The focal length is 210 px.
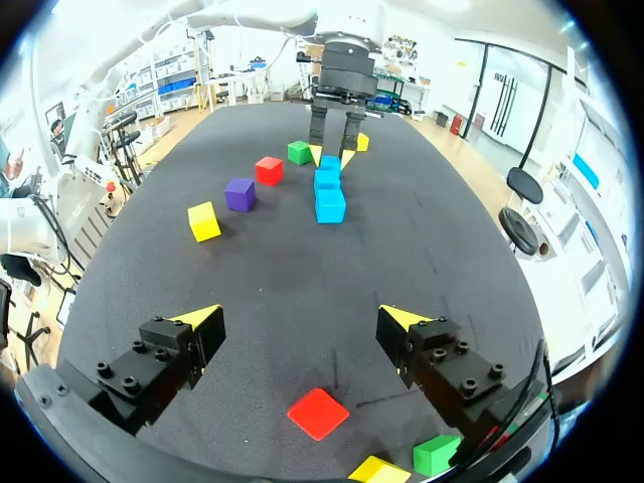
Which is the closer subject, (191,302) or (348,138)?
(191,302)

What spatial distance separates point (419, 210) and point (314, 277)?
0.195m

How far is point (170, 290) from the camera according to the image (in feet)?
0.600

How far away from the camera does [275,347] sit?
15.8 cm

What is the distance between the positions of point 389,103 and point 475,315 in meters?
4.496

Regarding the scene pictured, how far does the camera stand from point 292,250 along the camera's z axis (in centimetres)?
22.9

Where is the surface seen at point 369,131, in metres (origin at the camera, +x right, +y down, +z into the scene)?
(0.161, -0.267, 0.490)

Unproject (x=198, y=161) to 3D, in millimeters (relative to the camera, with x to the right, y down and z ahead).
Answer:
(-209, -139, 354)

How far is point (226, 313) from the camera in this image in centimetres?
17.5

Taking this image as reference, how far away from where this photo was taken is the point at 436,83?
10.678 feet

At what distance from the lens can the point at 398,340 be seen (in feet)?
0.253

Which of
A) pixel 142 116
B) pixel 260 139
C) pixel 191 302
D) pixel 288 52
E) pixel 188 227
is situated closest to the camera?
pixel 191 302

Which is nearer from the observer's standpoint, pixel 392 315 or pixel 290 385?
pixel 392 315

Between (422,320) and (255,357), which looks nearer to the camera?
(422,320)

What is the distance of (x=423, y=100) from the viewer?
3485 mm

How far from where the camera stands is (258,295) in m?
0.190

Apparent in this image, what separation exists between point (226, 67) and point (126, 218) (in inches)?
167.81

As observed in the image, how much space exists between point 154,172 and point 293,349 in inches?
15.96

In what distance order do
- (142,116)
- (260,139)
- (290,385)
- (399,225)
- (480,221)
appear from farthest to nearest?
(142,116) → (260,139) → (480,221) → (399,225) → (290,385)

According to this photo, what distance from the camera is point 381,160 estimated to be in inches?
15.05

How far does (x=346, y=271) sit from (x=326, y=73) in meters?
0.219

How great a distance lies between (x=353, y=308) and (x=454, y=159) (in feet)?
10.557

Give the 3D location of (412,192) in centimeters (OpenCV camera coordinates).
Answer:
(17.2, -6.8, 31.7)
